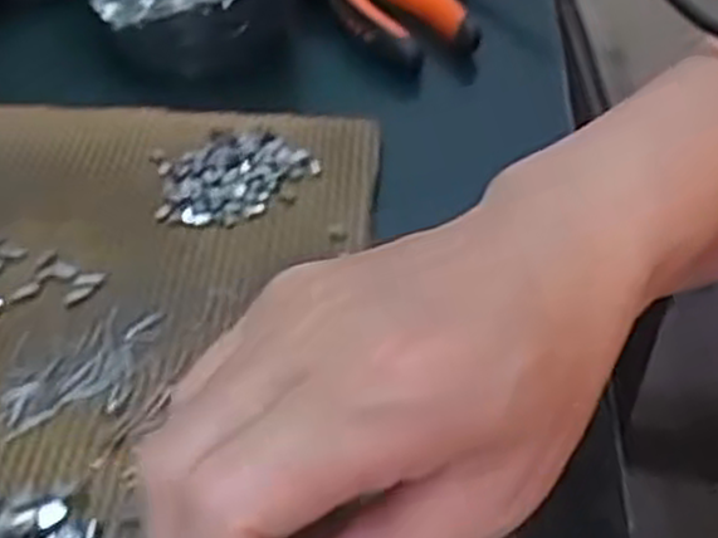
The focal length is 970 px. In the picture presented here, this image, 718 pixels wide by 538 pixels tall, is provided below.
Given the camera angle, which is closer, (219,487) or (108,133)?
(219,487)

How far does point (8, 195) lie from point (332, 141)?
0.450ft

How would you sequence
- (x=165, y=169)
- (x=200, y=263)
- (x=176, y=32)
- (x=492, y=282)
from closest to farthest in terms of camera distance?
(x=492, y=282)
(x=200, y=263)
(x=165, y=169)
(x=176, y=32)

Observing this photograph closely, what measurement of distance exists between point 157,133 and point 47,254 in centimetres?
8.1

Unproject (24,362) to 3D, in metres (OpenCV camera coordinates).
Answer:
(-0.111, 0.031, 0.323)

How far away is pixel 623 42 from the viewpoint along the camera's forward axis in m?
0.545

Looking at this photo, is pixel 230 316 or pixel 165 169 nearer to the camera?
pixel 230 316

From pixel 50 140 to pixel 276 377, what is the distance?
25.2 centimetres

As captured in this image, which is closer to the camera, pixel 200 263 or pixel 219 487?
pixel 219 487

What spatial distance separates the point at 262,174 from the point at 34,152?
101 mm

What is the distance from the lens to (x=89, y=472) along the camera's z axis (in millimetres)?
292

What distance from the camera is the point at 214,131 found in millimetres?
420

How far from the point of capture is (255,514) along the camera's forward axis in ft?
0.617

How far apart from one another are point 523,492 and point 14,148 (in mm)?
288

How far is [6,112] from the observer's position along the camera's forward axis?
1.427ft

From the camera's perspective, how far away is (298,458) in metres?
0.191

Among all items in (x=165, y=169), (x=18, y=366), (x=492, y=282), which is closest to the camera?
(x=492, y=282)

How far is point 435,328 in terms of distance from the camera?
0.683 feet

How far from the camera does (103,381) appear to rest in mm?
320

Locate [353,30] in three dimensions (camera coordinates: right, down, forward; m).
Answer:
(-0.003, -0.123, 0.496)

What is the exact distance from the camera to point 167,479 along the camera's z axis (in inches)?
7.81

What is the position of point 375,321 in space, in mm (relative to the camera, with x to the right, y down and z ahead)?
(3, 11, 208)

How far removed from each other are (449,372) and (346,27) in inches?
13.07
